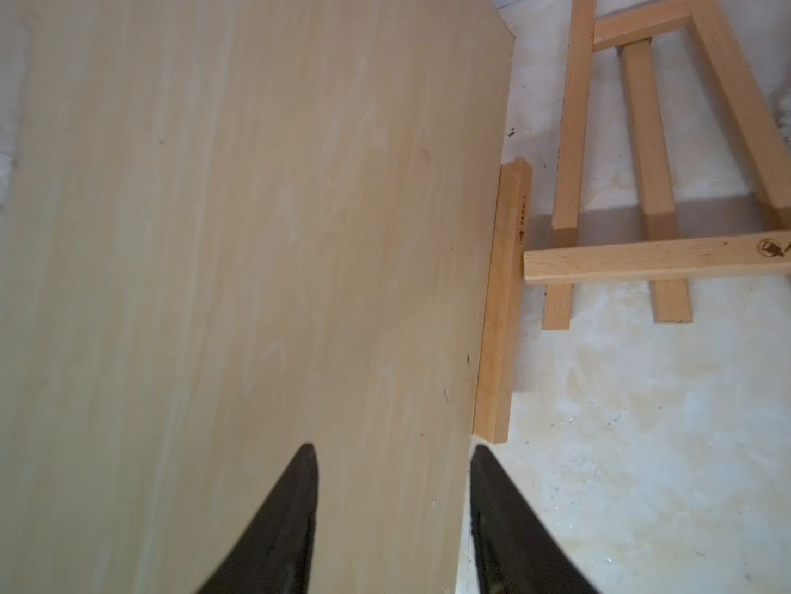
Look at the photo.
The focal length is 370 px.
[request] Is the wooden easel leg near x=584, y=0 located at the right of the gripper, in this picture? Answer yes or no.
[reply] yes
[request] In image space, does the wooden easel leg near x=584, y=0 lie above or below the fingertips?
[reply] The wooden easel leg near x=584, y=0 appears above the fingertips in the image.
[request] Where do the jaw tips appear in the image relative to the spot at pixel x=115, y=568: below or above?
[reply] In the image, the jaw tips are above the spot at pixel x=115, y=568.
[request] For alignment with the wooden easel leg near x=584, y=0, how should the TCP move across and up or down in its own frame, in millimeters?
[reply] It's 167 millimeters right and 135 millimeters up.
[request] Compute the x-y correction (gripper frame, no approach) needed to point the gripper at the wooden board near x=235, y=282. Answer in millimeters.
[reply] You'd move 57 millimeters left and 21 millimeters up.
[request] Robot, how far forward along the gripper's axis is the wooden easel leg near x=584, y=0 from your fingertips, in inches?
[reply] Looks like 12.3 inches.
